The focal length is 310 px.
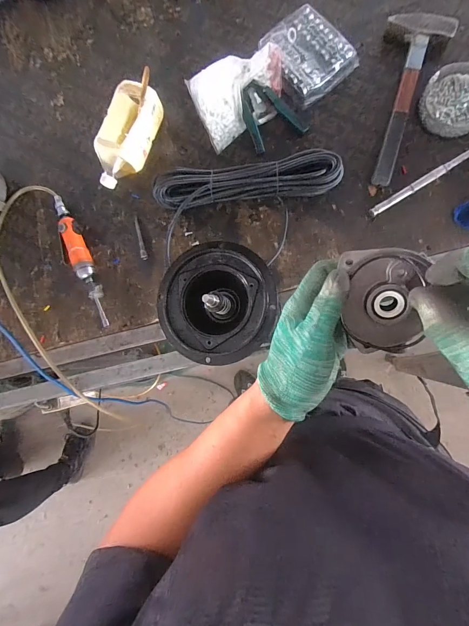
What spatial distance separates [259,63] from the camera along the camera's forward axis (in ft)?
2.093

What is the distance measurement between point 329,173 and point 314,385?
46.8 cm

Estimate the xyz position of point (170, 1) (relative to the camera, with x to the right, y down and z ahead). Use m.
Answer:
(-0.149, -0.726, 0.733)

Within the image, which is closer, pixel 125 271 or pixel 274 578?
pixel 274 578

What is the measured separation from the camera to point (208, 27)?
0.708m

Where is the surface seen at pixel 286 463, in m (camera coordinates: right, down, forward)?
(0.047, 0.138, 0.288)

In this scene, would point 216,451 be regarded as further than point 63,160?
No

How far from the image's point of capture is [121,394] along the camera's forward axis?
1.500 metres

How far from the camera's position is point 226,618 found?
0.167 metres

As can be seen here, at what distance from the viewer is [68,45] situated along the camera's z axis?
0.765 meters

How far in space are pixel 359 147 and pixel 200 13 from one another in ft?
1.610

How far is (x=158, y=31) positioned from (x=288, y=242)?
59.3cm

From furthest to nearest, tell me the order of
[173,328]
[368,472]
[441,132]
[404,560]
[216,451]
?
[441,132] > [173,328] > [216,451] > [368,472] > [404,560]

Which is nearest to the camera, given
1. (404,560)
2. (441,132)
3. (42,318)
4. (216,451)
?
(404,560)

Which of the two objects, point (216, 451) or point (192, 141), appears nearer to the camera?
point (216, 451)

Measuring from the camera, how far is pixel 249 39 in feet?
2.286

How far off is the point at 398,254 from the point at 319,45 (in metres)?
0.629

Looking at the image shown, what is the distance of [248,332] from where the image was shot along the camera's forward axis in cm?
35.6

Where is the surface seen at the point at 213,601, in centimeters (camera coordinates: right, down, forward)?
(-1.2, 16.3, 17.8)

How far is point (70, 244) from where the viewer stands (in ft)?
2.183

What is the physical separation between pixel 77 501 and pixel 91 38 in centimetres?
178.2

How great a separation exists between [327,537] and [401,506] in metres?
0.059

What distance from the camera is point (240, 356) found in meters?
0.358
